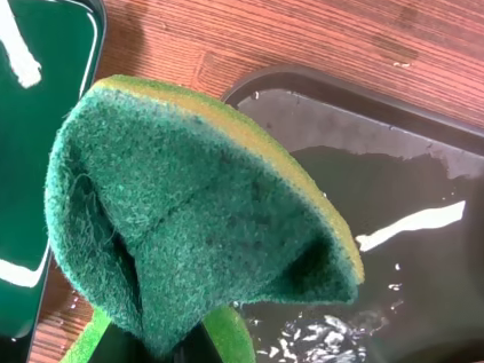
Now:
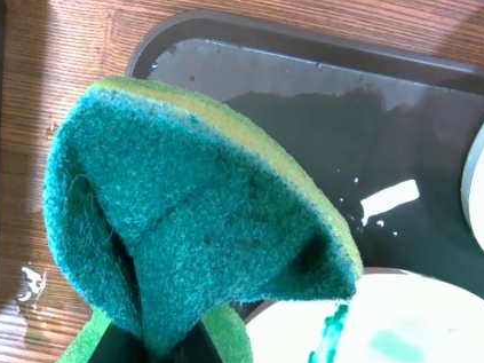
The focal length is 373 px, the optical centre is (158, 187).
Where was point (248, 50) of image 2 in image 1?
[327, 106]
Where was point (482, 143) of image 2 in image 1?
out of view
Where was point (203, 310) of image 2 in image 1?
moved
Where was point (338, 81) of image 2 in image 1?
[406, 146]
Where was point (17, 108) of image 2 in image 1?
hidden
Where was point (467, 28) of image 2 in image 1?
out of view
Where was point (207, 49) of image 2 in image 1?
[288, 100]
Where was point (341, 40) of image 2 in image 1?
[417, 108]
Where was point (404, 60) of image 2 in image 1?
[475, 134]
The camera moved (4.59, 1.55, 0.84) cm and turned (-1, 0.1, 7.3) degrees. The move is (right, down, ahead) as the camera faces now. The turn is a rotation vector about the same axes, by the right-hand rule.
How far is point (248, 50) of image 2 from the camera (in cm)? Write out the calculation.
In image 1: (327, 106)
Lens distortion: small
Corrected for the turn = (327, 106) rotated by (1, -0.1, -7.3) degrees = (315, 78)
Disparity in x = 315 - 248 = 67 px
Pixels from centre = 315 - 158 = 157 px
Depth = (focal length × move right - pixels from centre × move ahead) / disparity = (373 × 4.59 - 157 × 0.84) / 67 = (1712.07 - 131.88) / 67 = 1580.19 / 67 = 23.6 cm
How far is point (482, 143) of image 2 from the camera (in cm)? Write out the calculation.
In image 1: out of view, so can't triangulate
Estimated depth ≈ 24.1 cm
